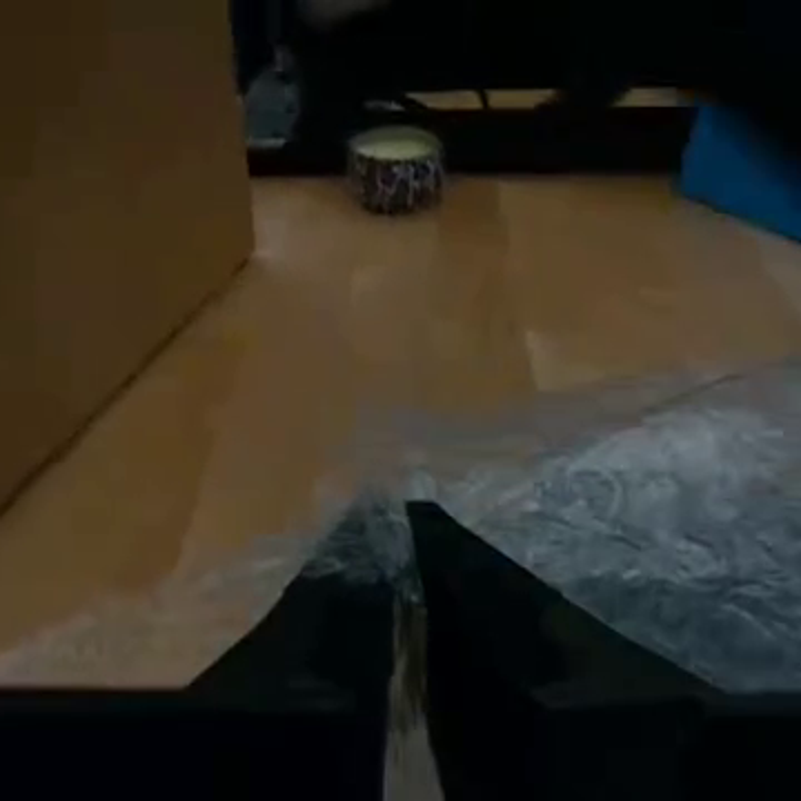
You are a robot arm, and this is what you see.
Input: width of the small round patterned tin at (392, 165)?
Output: 59 millimeters
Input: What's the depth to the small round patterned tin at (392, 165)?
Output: 434 millimeters
